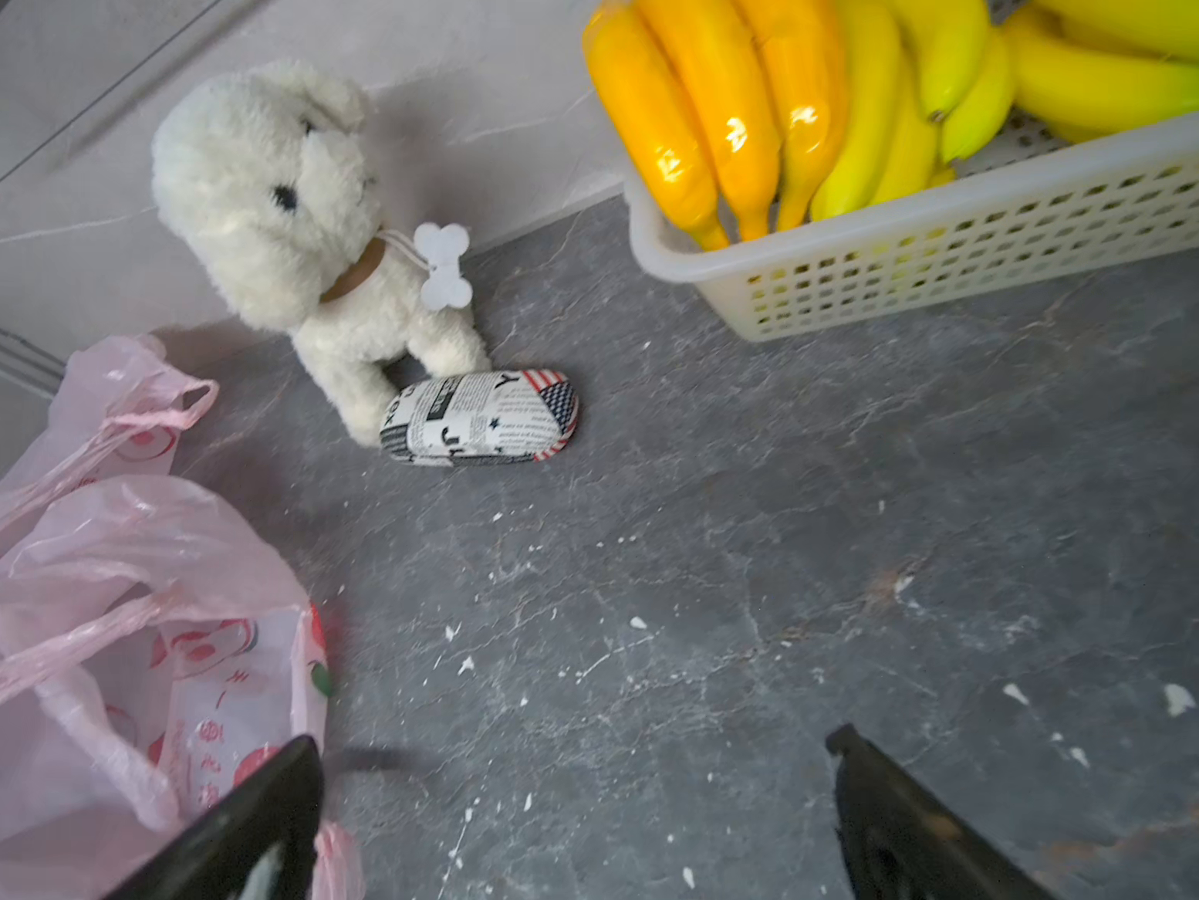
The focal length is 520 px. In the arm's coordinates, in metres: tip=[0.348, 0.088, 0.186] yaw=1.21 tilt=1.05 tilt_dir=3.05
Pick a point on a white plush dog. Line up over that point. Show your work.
White plush dog: at (307, 225)
Where the gripper would land: (749, 778)
Error right in the image ≈ -0.174 m
Error up in the image ≈ 0.241 m
Image right, in the arm's axes = (cos(yaw), sin(yaw)) = (cos(1.21), sin(1.21)) = (0.353, 0.936)
Image up, in the arm's axes = (-sin(yaw), cos(yaw)) = (-0.936, 0.353)
Move = error right × image right + error up × image up = -0.174 × (0.353, 0.936) + 0.241 × (-0.936, 0.353) = (-0.287, -0.078) m
Goal = tip + move = (0.348, 0.088) + (-0.287, -0.078) = (0.061, 0.010) m
Length of the move = √((-0.287)² + (-0.078)²) = 0.297 m
Lined up before the move (within 0.02 m)? 0.297 ≥ 0.02, so no
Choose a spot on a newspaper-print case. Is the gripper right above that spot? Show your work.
Newspaper-print case: at (479, 417)
Where the gripper would land: (749, 778)
Error right in the image ≈ -0.139 m
Error up in the image ≈ 0.191 m
Image right, in the arm's axes = (cos(yaw), sin(yaw)) = (cos(1.21), sin(1.21)) = (0.353, 0.936)
Image up, in the arm's axes = (-sin(yaw), cos(yaw)) = (-0.936, 0.353)
Move = error right × image right + error up × image up = -0.139 × (0.353, 0.936) + 0.191 × (-0.936, 0.353) = (-0.228, -0.063) m
Goal = tip + move = (0.348, 0.088) + (-0.228, -0.063) = (0.120, 0.025) m
Length of the move = √((-0.228)² + (-0.063)²) = 0.237 m
Lined up (within 0.02 m)? 0.237 ≥ 0.02, so no
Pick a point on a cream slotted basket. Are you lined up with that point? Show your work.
Cream slotted basket: at (997, 241)
Where the gripper would land: (749, 778)
Error right in the image ≈ 0.143 m
Error up in the image ≈ 0.191 m
Image right, in the arm's axes = (cos(yaw), sin(yaw)) = (cos(1.21), sin(1.21)) = (0.353, 0.936)
Image up, in the arm's axes = (-sin(yaw), cos(yaw)) = (-0.936, 0.353)
Move = error right × image right + error up × image up = 0.143 × (0.353, 0.936) + 0.191 × (-0.936, 0.353) = (-0.128, 0.201) m
Goal = tip + move = (0.348, 0.088) + (-0.128, 0.201) = (0.220, 0.289) m
Length of the move = √((-0.128)² + 0.201²) = 0.238 m
Lined up (within 0.02 m)? 0.238 ≥ 0.02, so no
